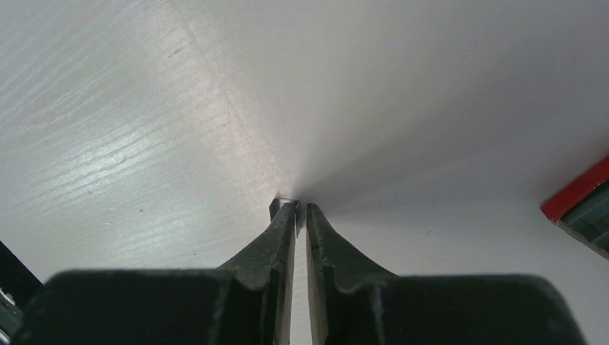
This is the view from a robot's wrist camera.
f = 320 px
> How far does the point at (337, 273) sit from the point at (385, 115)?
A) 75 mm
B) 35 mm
A
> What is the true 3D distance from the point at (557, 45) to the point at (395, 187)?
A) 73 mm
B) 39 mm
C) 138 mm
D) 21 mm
A
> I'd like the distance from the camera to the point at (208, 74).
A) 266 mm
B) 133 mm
B
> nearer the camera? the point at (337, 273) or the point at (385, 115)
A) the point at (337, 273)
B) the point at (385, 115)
A
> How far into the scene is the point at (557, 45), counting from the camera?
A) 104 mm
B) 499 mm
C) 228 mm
A
